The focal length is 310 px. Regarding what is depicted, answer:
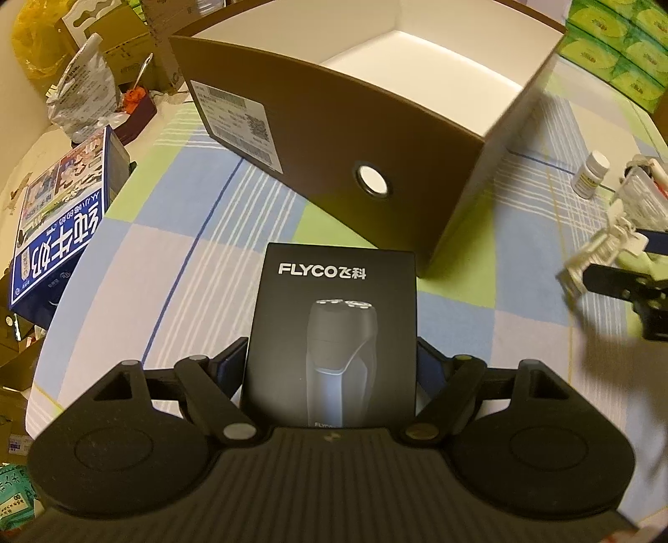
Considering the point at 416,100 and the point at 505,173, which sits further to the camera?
the point at 416,100

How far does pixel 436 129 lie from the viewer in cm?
10.7

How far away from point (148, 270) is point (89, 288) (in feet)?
0.22

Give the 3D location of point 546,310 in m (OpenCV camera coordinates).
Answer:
(0.157, 0.033, 0.188)

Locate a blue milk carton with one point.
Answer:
[63,216]

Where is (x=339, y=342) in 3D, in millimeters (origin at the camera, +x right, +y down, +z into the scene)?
(3, 33, 132)

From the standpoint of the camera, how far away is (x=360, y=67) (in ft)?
1.06

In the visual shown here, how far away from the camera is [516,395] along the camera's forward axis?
6.8 cm

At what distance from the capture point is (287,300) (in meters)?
0.14

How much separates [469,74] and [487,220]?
0.24 meters

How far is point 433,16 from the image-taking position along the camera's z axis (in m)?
0.32

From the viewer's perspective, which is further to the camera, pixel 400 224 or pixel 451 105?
pixel 451 105

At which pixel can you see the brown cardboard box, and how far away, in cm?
[334,138], 15.4 cm

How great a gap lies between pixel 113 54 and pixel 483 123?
44.43 inches

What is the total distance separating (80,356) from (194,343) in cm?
11.2

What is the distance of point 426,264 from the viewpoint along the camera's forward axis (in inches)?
7.30

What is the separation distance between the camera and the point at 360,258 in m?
0.15

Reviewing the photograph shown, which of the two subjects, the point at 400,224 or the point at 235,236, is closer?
the point at 400,224

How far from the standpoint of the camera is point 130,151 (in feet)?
2.29

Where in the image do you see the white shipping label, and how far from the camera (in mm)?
(238, 121), 208 mm

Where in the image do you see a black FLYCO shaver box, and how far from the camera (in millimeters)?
[334,334], 134 millimeters
